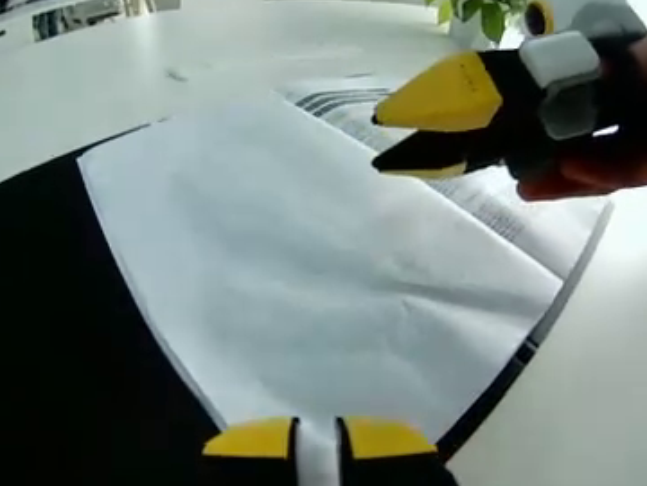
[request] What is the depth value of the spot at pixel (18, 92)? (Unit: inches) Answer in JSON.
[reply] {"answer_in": 14.3}
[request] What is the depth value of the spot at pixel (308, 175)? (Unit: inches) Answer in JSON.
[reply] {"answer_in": 9.6}
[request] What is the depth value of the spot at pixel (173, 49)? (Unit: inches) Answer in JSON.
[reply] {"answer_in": 19.0}
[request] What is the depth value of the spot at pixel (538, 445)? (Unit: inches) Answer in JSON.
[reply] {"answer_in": 5.1}
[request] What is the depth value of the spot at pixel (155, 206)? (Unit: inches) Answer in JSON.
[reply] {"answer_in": 8.4}
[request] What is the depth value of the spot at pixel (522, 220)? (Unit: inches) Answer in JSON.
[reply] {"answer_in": 9.0}
